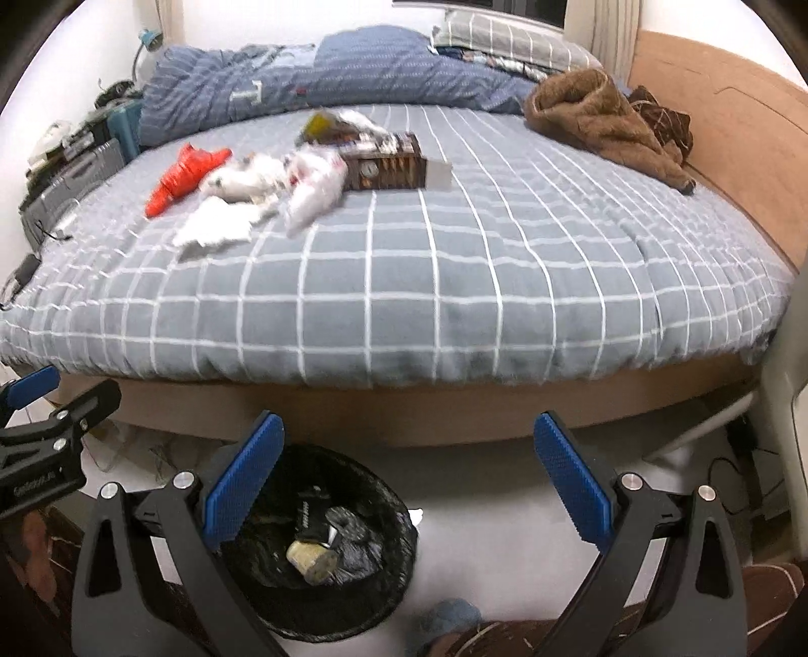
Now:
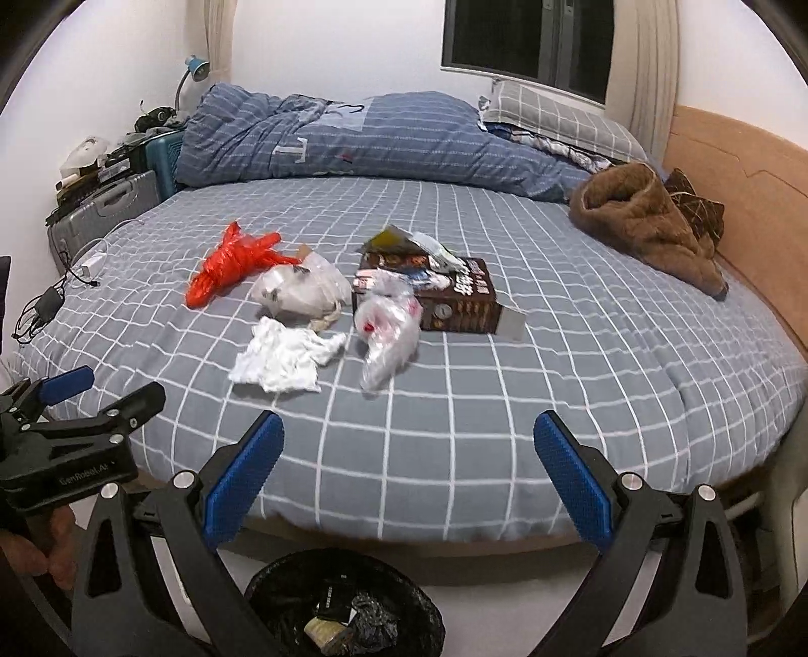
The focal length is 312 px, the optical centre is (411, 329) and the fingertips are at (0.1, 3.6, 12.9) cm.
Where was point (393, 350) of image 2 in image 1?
[315, 193]
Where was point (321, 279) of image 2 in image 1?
[262, 168]
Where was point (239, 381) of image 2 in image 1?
[181, 245]
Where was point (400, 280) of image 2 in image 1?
[328, 148]
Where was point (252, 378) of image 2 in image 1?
[192, 238]
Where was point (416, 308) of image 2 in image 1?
[340, 164]
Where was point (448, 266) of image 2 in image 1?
[375, 135]
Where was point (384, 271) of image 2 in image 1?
[315, 146]
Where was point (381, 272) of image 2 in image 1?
[311, 146]
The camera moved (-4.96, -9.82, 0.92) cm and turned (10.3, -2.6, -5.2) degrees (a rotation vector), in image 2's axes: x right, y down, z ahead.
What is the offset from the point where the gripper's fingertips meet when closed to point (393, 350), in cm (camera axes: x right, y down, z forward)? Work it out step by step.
Match in image 1: (315, 193)
Lens distortion: too large to triangulate
Estimated depth ≈ 25.6 cm
Right of the camera = (x − centre x) × depth ÷ focal length = (393 − 411) × 25.6 ÷ 312 = -1.5 cm
Down from the camera = (y − centre y) × depth ÷ focal length = (350 − 329) × 25.6 ÷ 312 = 1.7 cm
Offset = (right, down, depth) − fingertips = (-1.5, 1.7, 25.6) − (0.1, 3.6, 12.9) = (-1.6, -1.9, 12.7) cm
If I closed now, would that point be between the fingertips? no
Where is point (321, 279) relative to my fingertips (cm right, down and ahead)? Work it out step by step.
Match in image 1: (262, 168)
Lens distortion: too large to triangulate
Estimated depth ≈ 33.9 cm
Right of the camera ≈ -10.1 cm
Down from the camera ≈ -5.6 cm
Offset = (right, down, depth) − fingertips = (-10.1, -5.6, 33.9) − (0.1, 3.6, 12.9) = (-10.2, -9.2, 21.0) cm
If I closed now, would that point be between the fingertips? no
